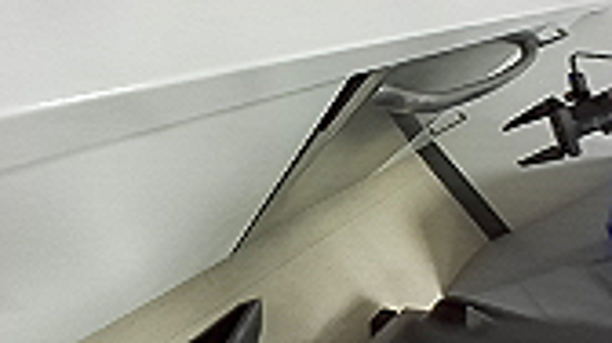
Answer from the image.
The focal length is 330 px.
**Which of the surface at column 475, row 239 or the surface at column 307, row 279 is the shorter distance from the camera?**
the surface at column 307, row 279

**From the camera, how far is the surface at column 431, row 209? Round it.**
1.5 m

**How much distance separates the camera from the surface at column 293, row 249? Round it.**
1.1 m

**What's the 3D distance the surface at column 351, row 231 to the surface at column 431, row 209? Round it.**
0.5 m

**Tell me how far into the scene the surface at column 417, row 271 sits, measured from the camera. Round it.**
1.3 m

